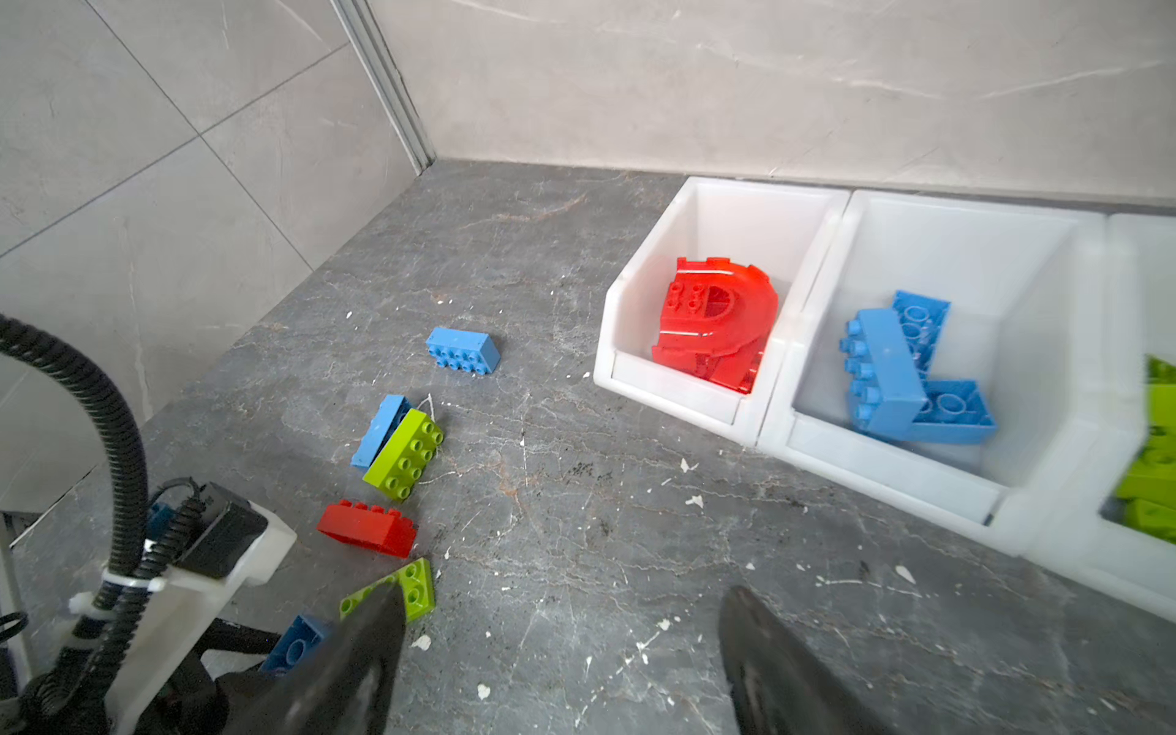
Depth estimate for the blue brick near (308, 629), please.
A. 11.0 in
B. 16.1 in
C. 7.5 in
A. 11.0 in
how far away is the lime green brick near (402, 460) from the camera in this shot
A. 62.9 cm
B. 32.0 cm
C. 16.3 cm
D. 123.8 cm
B. 32.0 cm
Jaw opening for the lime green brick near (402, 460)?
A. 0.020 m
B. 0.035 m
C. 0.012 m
B. 0.035 m
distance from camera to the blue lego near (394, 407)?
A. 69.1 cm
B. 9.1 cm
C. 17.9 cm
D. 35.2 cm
D. 35.2 cm
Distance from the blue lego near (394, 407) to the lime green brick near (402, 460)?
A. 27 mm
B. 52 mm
B. 52 mm
